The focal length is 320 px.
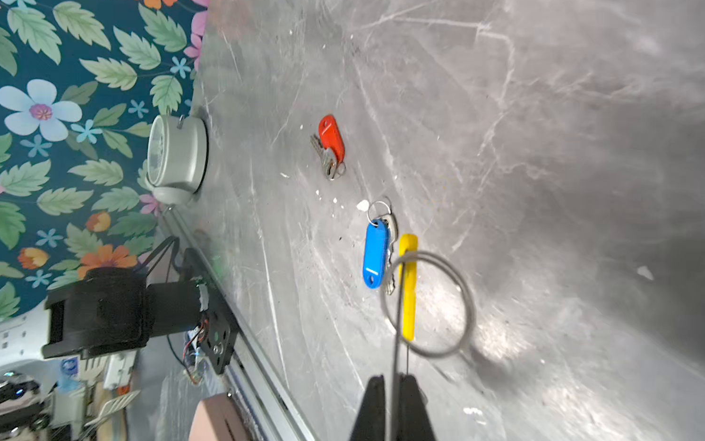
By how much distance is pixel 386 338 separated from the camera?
22.7cm

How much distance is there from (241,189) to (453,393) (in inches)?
13.16

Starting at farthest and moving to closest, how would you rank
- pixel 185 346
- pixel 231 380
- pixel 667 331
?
pixel 185 346 > pixel 231 380 > pixel 667 331

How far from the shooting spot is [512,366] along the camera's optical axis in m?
0.16

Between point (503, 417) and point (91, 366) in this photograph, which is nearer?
point (503, 417)

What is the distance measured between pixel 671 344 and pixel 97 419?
3.150 feet

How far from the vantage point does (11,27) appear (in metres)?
0.51

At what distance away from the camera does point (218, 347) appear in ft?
1.34

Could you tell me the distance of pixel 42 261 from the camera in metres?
0.64

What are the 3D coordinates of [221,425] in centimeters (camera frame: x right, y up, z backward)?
(-13.4, -20.1, -36.0)

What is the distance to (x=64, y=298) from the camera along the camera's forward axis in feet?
1.22

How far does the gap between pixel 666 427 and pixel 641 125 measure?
0.12 m

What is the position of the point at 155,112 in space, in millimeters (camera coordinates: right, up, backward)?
(-362, 191, -639)

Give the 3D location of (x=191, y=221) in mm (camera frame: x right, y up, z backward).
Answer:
(-259, 0, -559)

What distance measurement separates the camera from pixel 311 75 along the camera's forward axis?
311 mm

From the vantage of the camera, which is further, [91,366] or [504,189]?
[91,366]

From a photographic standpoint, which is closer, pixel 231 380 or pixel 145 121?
pixel 231 380

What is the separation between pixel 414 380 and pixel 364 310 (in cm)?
16.1

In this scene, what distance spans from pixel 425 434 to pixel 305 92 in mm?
304

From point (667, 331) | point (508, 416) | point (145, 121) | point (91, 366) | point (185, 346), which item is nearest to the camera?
point (667, 331)

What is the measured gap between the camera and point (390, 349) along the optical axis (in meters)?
0.22

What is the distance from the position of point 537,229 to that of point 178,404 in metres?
0.59

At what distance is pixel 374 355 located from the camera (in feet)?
0.77
